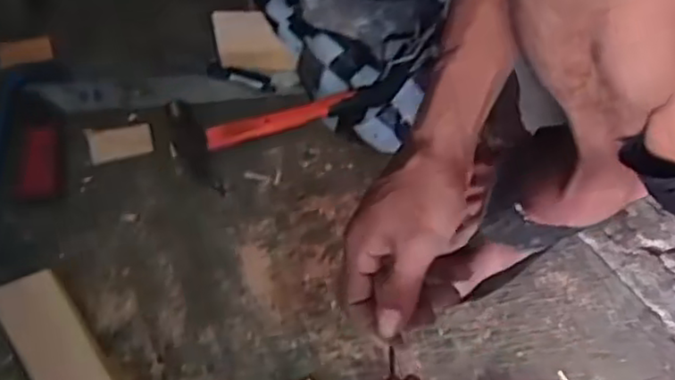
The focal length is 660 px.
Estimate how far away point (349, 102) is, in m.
0.628
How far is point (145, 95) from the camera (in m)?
0.662
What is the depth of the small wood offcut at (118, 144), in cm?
63.7
